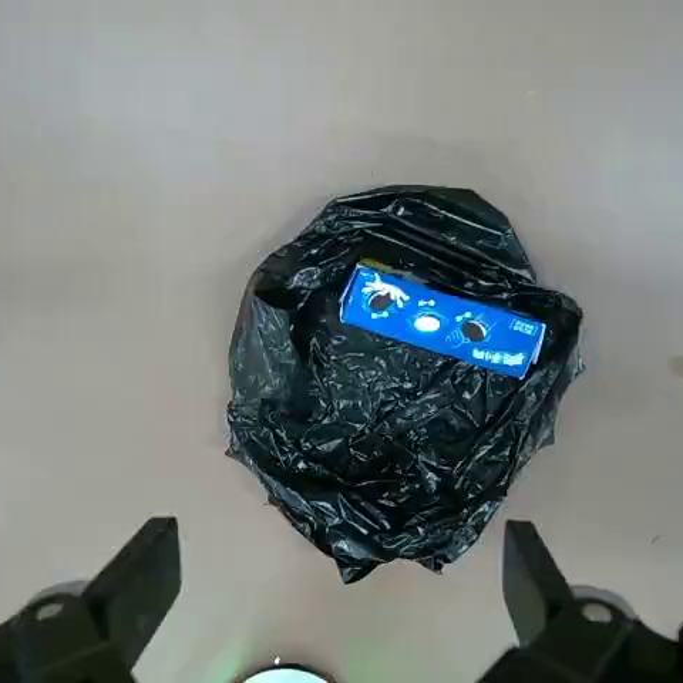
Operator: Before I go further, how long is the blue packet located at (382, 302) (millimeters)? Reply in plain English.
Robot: Tip to tip, the blue packet located at (382, 302) measures about 181 millimeters.
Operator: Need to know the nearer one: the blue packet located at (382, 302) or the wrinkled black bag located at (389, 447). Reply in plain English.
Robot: Of the wrinkled black bag located at (389, 447) and the blue packet located at (382, 302), the one nearer the lens is the blue packet.
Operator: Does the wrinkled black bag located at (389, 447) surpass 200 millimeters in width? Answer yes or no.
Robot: Yes.
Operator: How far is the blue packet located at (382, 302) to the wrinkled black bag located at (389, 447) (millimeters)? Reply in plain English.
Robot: The blue packet located at (382, 302) and the wrinkled black bag located at (389, 447) sit about 177 millimeters from each other.
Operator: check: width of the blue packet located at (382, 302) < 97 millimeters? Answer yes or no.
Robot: Yes.
